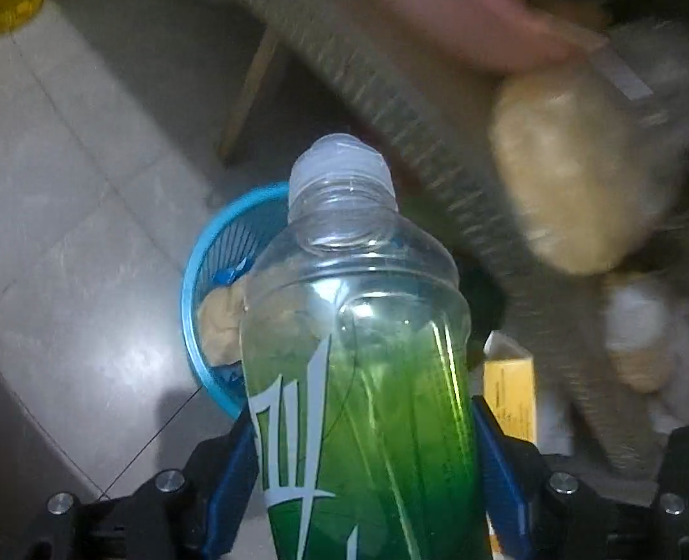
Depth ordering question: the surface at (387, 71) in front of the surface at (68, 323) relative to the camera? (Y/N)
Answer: Y
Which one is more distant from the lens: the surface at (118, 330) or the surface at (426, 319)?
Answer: surface at (118, 330)
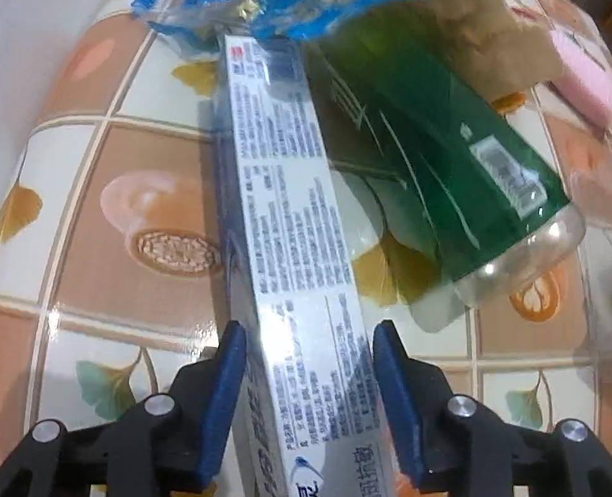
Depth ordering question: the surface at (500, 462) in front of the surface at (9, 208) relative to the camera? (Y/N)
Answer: Y
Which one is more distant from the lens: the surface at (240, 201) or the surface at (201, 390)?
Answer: surface at (240, 201)
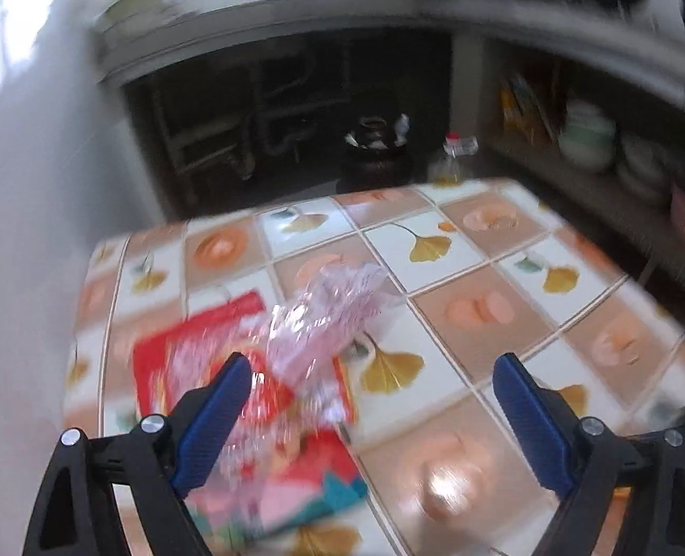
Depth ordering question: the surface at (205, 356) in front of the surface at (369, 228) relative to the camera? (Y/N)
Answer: Y
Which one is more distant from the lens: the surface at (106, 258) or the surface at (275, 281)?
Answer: surface at (106, 258)
